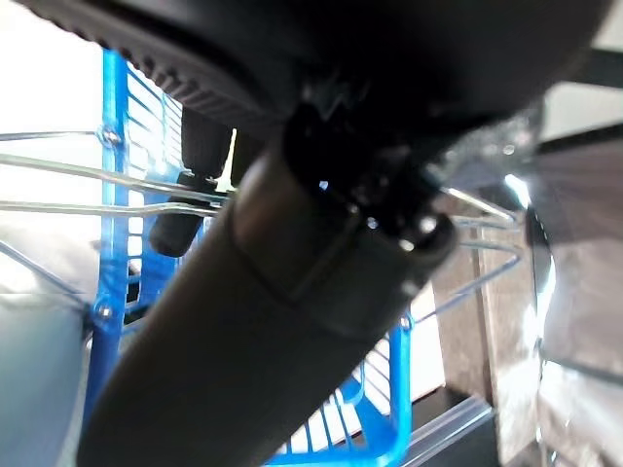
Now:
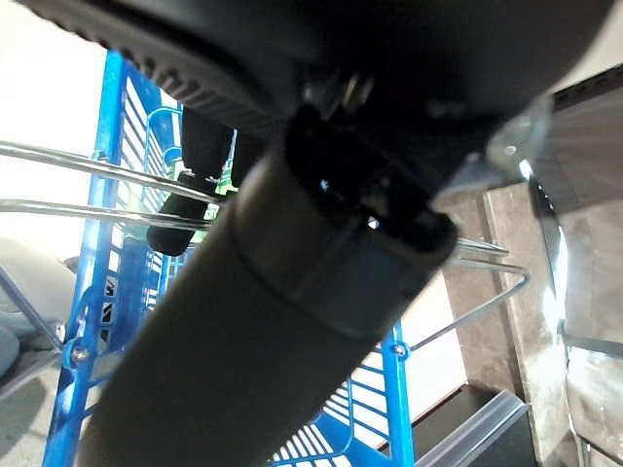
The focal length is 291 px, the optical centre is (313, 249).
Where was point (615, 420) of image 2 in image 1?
[578, 435]
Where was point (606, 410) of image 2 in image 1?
[571, 424]
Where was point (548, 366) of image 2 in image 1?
[520, 378]
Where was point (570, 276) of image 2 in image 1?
[554, 299]
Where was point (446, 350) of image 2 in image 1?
[430, 351]
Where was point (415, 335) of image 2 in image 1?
hidden
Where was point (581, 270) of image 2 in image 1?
[565, 295]
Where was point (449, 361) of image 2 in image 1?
[430, 363]
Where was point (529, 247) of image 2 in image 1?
[515, 269]
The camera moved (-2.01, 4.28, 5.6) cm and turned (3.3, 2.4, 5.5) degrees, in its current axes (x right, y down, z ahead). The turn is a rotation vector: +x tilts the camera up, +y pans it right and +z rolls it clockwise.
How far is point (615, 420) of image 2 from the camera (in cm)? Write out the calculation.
Same point in image 1: (578, 435)
Lens distortion: too large to triangulate
Depth by eye ≈ 58.1 cm
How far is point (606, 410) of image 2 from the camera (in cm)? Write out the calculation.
Same point in image 1: (571, 424)
Lens distortion: too large to triangulate
Depth by eye ≈ 59.2 cm
